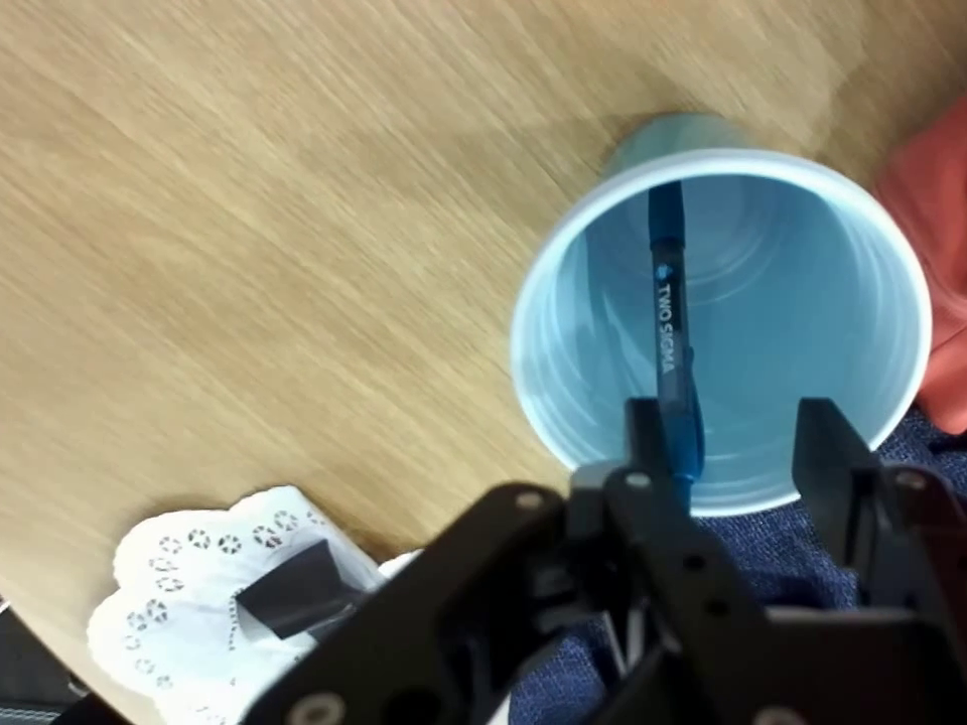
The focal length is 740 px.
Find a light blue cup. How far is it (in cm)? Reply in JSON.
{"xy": [808, 285], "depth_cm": 21.4}
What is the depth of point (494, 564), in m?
0.104
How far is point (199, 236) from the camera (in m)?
0.289
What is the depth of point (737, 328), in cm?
23.5
